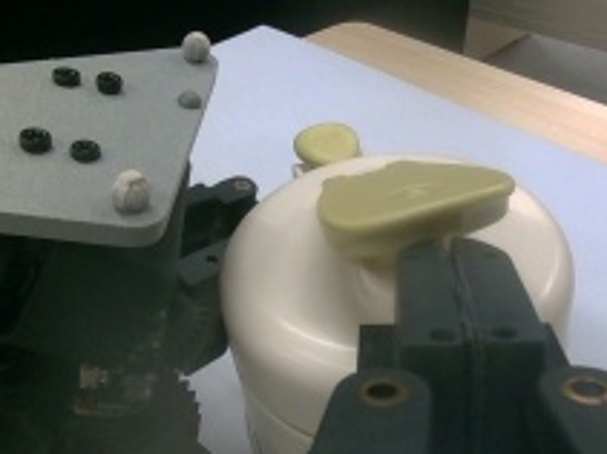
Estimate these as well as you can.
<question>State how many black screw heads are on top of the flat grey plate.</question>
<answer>There are four black screw heads on the plate.</answer>
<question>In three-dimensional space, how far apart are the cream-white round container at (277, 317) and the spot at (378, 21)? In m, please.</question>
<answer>1.121</answer>
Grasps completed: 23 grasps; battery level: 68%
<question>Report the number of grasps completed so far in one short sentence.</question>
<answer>So far, 23 grasps have been completed.</answer>
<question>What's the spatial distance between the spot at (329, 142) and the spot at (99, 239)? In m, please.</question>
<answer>0.100</answer>
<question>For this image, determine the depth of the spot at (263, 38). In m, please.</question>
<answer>0.535</answer>
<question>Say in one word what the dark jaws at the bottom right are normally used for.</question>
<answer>Gripping</answer>
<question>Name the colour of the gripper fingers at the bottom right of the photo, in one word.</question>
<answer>Black</answer>
